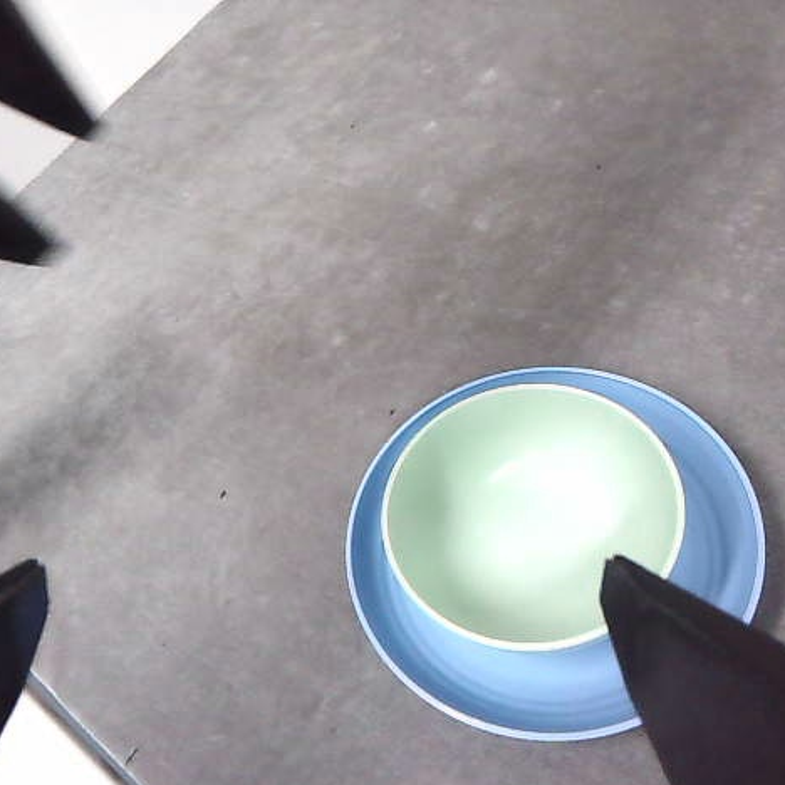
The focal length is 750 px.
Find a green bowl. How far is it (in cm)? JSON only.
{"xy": [532, 482], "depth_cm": 41.8}
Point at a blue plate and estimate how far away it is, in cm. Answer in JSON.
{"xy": [566, 695], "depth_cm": 34.8}
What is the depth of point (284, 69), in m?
0.774
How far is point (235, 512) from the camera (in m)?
0.475
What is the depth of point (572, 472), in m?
0.413
